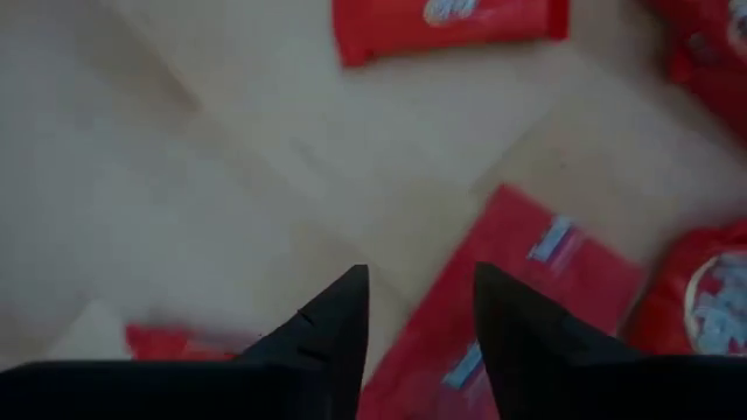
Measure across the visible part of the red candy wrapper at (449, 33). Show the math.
Actual size ~ 8.5 cm
Opposite edges: (335, 33), (567, 33)
Apparent size = 567 - 335 = 232 px
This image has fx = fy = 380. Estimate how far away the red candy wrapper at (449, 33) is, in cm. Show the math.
Distance = focal length * actual size / apparent size = 380 * 8.5 / 232 = 13.9 cm
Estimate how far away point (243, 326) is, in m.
0.16
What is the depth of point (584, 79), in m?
0.14
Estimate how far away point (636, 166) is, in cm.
14.0
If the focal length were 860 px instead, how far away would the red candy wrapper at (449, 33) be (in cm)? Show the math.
Distance = focal length * actual size / apparent size = 860 * 8.5 / 232 = 31.5 cm
